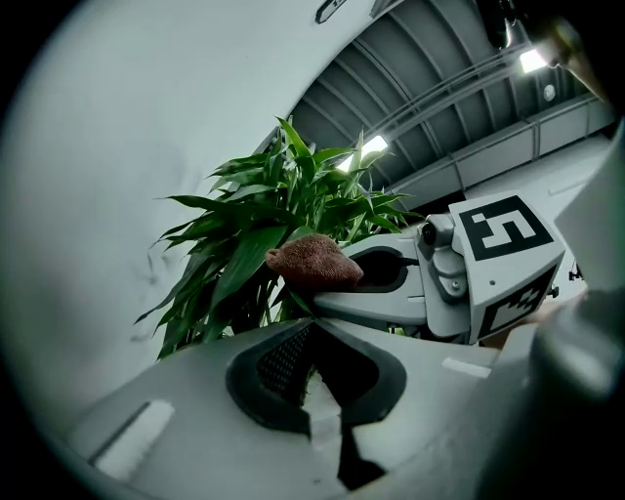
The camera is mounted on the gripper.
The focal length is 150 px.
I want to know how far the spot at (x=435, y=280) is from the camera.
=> 8.8 centimetres
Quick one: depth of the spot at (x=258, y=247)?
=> 18.7 centimetres
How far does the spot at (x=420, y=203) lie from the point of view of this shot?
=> 199.9 centimetres
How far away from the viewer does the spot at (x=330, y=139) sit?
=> 177.3 centimetres
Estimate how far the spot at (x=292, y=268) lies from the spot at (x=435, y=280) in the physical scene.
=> 10.8 centimetres
